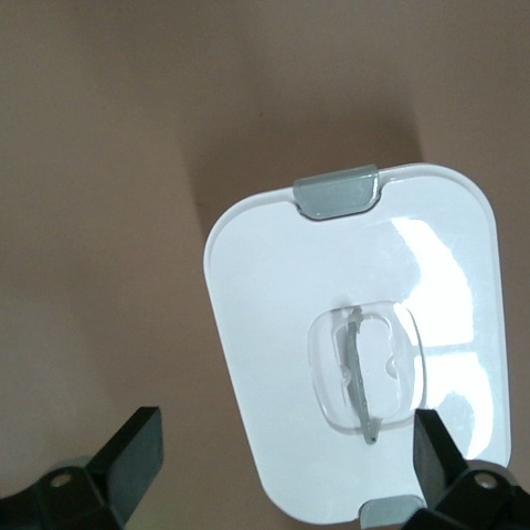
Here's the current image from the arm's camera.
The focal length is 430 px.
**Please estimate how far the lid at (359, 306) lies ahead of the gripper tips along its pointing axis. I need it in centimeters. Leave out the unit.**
18.8

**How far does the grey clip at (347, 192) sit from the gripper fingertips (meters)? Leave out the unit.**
0.198

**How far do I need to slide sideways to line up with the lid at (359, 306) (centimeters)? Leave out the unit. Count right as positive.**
+4.6

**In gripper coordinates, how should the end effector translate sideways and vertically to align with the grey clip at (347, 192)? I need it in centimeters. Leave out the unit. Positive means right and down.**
[+3.4, -10.6]

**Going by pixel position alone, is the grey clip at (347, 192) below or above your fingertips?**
above

